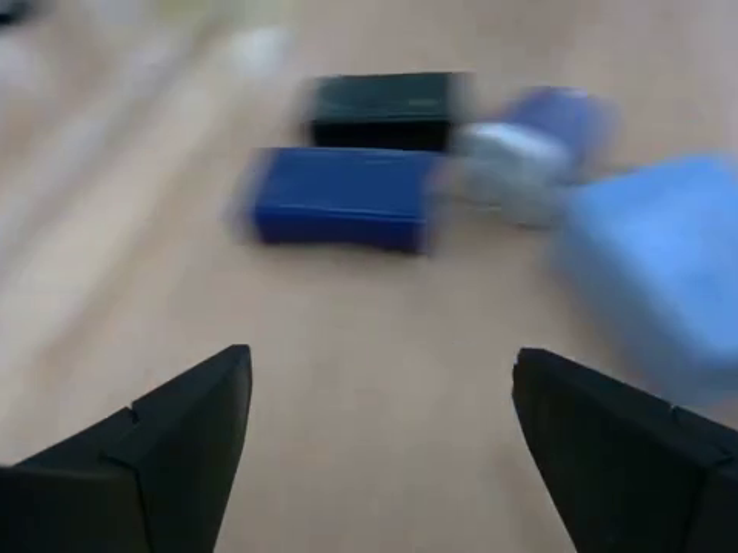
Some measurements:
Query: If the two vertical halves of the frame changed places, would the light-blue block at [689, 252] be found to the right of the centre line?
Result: No.
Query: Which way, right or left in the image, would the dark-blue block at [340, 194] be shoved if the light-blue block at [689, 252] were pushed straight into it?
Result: Left.
